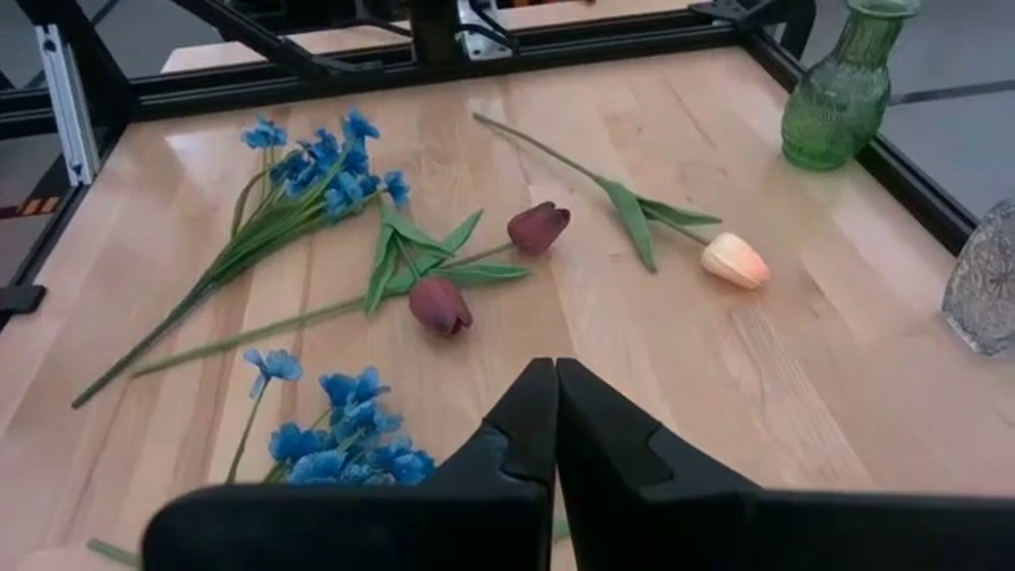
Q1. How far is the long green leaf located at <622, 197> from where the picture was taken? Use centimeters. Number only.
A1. 42.2

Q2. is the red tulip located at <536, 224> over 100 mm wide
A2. no

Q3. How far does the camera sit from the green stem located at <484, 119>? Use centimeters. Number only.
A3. 53.4

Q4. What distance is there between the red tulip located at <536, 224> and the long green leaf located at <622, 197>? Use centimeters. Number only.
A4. 8.7

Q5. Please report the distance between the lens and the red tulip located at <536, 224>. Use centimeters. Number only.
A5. 38.3

